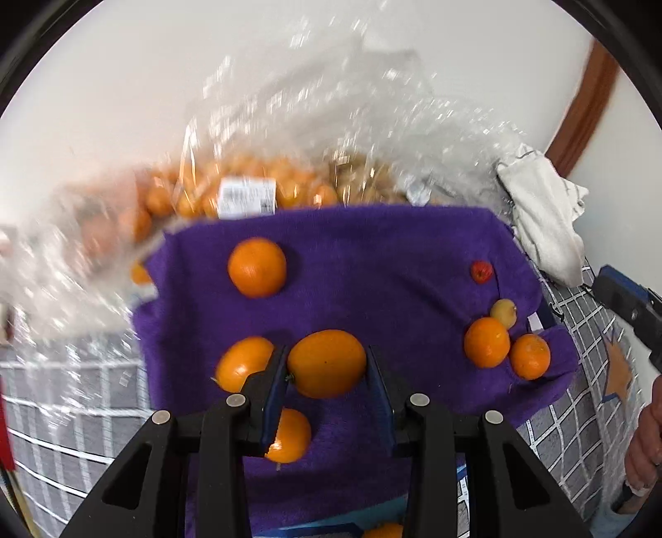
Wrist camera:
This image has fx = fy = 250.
If you nudge a selection box from the small red fruit @ (482, 272) to the oval orange fruit @ (327, 362) on this image using arrow keys, do you press right or left? Left.
On a centred gripper, which side is a bumper pad against the little yellow fruit @ (504, 312) least needed, left or right? Left.
If x were measured leftward from the right edge, which of the little yellow fruit @ (504, 312) and the image centre would have the higher x, the centre or the object? The centre.
If depth is the z coordinate along the optical axis, pointing away from the lens, is the depth of the oval orange fruit @ (327, 362) higher than that of the round orange @ (255, 266)? No.
Shifting my gaze from the small red fruit @ (482, 272) to the round orange @ (255, 266) in this shot, do my eyes move left or right? Left.
